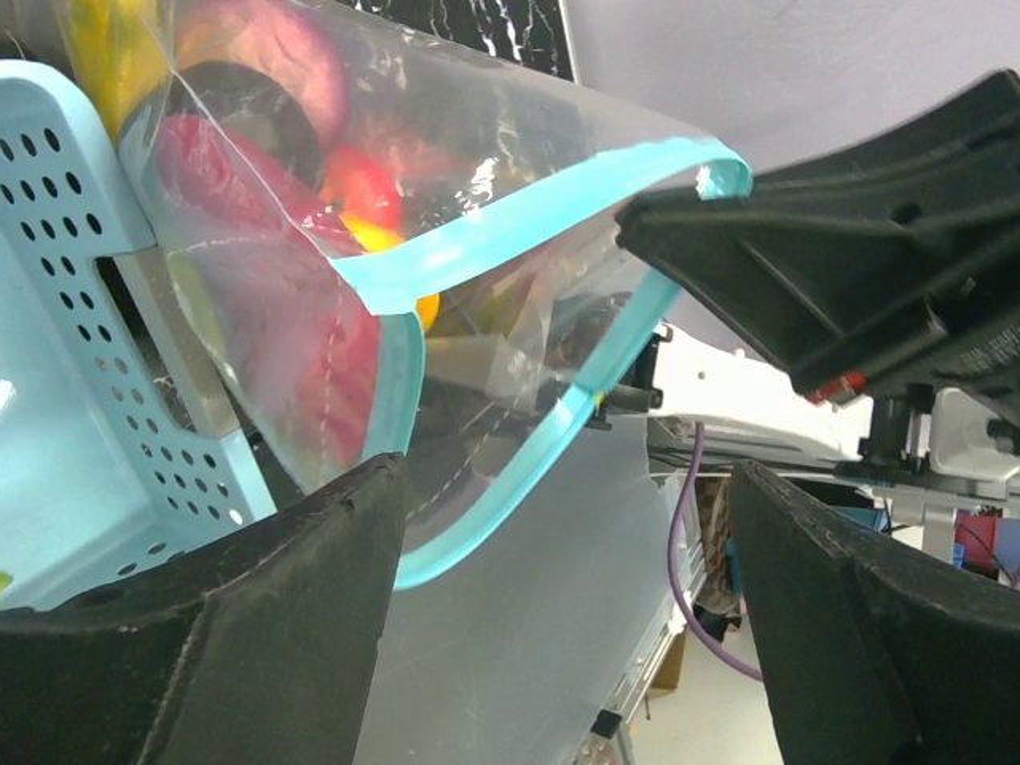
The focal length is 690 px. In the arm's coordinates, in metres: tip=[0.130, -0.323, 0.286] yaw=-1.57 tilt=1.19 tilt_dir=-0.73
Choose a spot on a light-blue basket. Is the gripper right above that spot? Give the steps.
Light-blue basket: at (64, 482)
Spot straight below the gripper: (19, 394)
Gap right in the picture ≈ 0.014 m
Gap up in the picture ≈ -0.041 m
Picture right, in the arm's axes = (cos(yaw), sin(yaw)) = (cos(-1.57), sin(-1.57)) = (0.001, -1.000)
Picture up, in the arm's axes = (-sin(yaw), cos(yaw)) = (1.000, 0.001)
Move = gap right * picture right + gap up * picture up = 0.014 * (0.001, -1.000) + (-0.041) * (1.000, 0.001) = (-0.041, -0.014) m
Target = tip + move = (0.130, -0.323) + (-0.041, -0.014) = (0.089, -0.337) m
Length of the move = sqrt((-0.041)^2 + (-0.014)^2) = 0.043 m
Lined up (within 0.02 m)? 0.043 >= 0.02, so no
